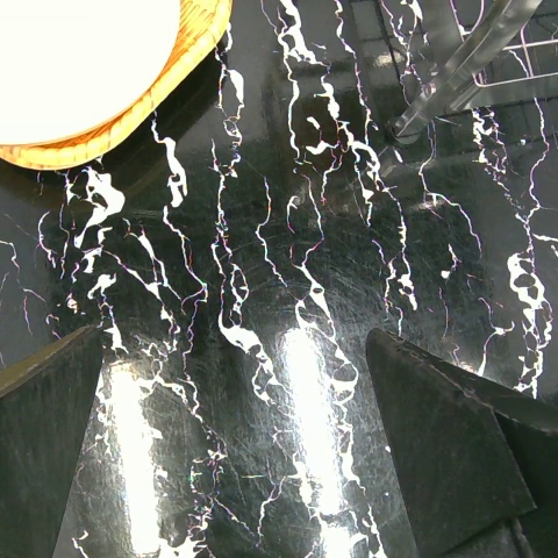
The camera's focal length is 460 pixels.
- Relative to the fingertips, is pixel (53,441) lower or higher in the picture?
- lower
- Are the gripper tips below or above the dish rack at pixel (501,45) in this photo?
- below
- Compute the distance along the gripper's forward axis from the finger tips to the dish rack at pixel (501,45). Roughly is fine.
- 16 cm
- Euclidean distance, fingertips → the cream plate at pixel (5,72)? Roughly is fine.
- 25 cm
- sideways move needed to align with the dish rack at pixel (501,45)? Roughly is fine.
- 13 cm right
